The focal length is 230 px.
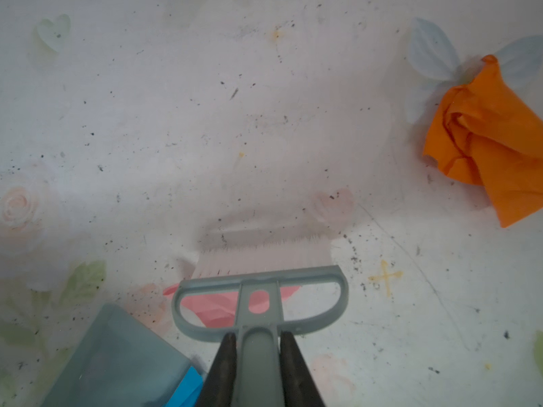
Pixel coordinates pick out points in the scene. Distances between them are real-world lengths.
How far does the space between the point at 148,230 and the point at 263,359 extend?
0.16 m

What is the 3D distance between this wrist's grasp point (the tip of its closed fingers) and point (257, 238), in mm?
101

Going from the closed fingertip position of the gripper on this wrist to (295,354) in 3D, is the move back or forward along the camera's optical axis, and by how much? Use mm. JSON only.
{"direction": "back", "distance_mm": 19}

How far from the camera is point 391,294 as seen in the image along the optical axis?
7.22 inches

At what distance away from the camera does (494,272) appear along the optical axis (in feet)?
0.60

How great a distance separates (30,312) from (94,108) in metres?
0.18

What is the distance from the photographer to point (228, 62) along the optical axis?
0.20 m

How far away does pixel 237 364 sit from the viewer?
7.3 centimetres

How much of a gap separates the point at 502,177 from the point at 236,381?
216 millimetres

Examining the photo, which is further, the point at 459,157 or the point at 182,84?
the point at 182,84

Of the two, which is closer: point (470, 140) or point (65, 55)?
point (470, 140)

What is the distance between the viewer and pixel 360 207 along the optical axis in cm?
19.0

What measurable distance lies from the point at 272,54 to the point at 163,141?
0.12 m

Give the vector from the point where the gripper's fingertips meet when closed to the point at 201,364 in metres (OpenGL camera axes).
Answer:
(-0.052, -0.070, -0.089)

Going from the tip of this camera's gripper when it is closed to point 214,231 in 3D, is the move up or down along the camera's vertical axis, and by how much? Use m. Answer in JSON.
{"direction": "up", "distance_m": 0.032}

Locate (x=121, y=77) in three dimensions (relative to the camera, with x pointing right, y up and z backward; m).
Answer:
(-0.136, 0.106, -0.204)

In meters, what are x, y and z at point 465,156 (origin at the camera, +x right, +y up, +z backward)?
(0.141, 0.032, -0.178)

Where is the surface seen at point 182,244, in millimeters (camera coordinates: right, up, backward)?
(-77, -33, -189)

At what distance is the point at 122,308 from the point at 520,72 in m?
0.37

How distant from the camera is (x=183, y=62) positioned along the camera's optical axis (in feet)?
0.67

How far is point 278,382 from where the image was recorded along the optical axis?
6.5 cm

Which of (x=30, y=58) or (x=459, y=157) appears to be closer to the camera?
(x=459, y=157)

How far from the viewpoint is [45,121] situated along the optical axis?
0.660ft

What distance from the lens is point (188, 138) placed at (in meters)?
0.20

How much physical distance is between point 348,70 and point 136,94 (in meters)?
0.18
